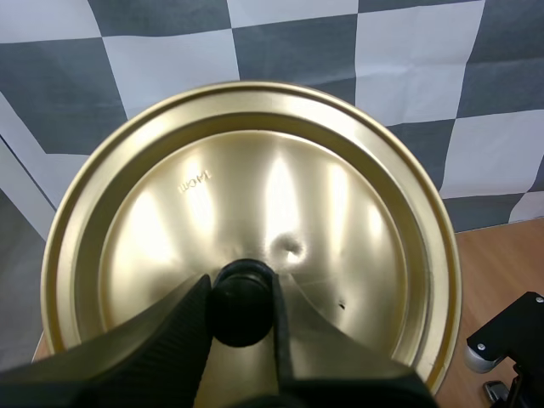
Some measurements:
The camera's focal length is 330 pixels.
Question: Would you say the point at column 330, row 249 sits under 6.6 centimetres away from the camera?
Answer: no

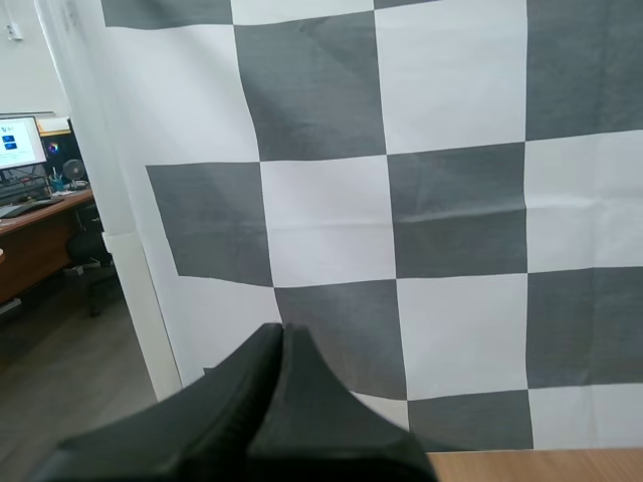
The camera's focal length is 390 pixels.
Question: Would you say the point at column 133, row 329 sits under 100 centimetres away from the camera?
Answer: no

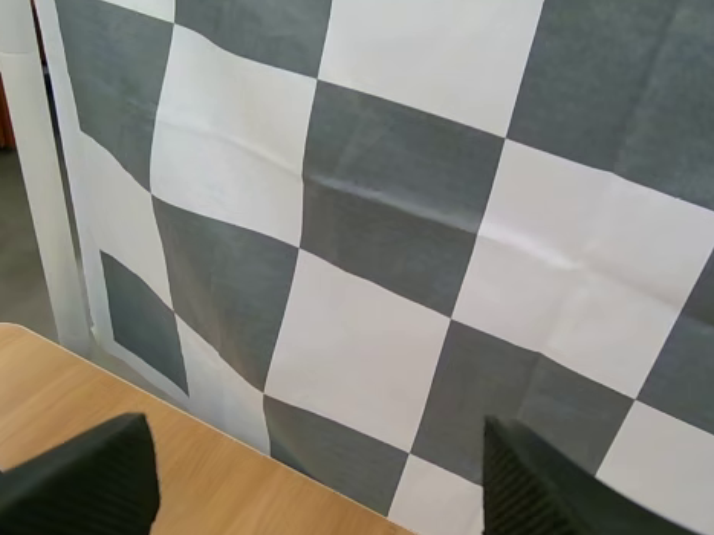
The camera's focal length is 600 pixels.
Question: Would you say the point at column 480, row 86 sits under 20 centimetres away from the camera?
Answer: no

